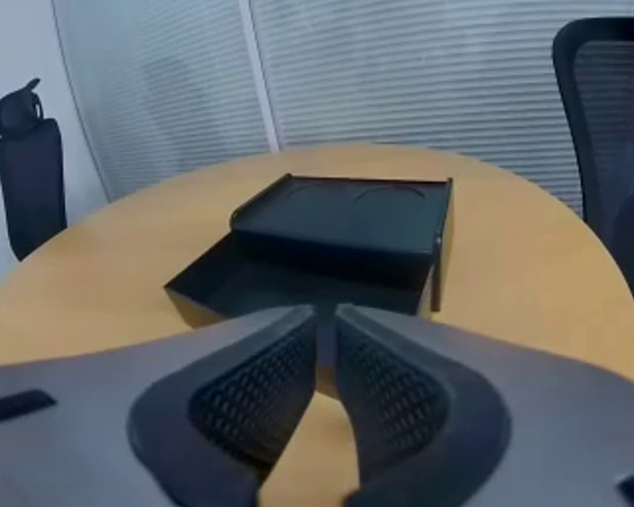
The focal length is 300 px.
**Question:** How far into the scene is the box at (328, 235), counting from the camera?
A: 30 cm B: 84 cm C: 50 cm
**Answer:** A

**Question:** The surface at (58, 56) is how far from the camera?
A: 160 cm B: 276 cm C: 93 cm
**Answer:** C

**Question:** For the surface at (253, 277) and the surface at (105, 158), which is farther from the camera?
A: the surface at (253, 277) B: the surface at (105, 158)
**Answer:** B

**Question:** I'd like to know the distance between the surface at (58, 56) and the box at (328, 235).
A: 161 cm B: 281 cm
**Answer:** A

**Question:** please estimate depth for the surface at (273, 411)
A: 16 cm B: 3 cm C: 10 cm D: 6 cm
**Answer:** C

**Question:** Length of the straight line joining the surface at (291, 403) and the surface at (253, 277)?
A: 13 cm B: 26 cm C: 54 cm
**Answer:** B

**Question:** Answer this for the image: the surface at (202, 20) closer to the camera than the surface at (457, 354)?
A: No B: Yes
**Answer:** A

